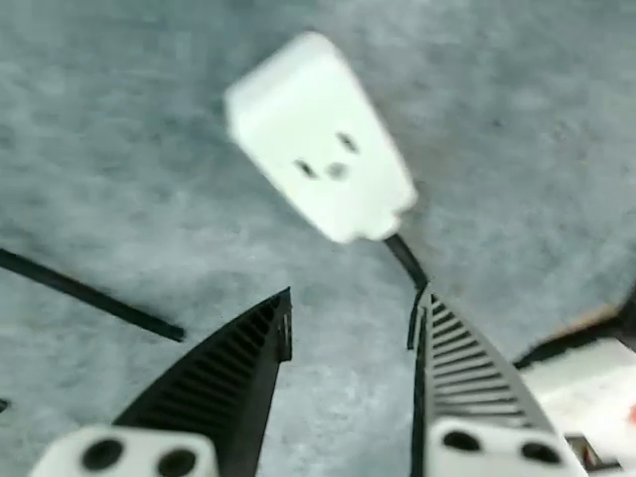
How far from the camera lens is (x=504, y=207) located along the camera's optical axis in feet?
0.487

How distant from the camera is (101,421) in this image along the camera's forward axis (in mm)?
185

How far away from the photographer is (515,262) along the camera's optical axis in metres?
0.163

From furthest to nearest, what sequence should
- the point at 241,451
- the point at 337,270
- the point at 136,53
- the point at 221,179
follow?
1. the point at 337,270
2. the point at 221,179
3. the point at 136,53
4. the point at 241,451

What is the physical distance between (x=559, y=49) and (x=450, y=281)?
0.081 metres

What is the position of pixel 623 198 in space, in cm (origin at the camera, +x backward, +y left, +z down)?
(-15.1, -10.3, -1.4)

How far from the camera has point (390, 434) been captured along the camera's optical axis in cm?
21.3

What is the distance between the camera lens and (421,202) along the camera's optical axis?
144mm

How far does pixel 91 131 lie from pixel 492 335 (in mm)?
160

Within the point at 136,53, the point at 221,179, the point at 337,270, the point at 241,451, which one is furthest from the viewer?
the point at 337,270

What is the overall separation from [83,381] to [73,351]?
16mm

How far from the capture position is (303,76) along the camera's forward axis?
10.2 cm

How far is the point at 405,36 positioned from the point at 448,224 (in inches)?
2.44

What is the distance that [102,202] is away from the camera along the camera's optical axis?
0.131 meters

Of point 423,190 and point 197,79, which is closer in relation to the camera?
point 197,79

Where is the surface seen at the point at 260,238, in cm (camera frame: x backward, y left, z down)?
(-14.5, 1.8, 0.0)

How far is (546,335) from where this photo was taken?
0.186 m

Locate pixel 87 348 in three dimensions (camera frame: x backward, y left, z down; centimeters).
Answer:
(-16.2, 8.2, 3.9)

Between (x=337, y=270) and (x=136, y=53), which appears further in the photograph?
(x=337, y=270)

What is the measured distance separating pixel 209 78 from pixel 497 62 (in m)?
0.076

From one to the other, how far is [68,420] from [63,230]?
0.094 metres

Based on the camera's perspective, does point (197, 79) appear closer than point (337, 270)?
Yes

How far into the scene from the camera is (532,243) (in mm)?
158
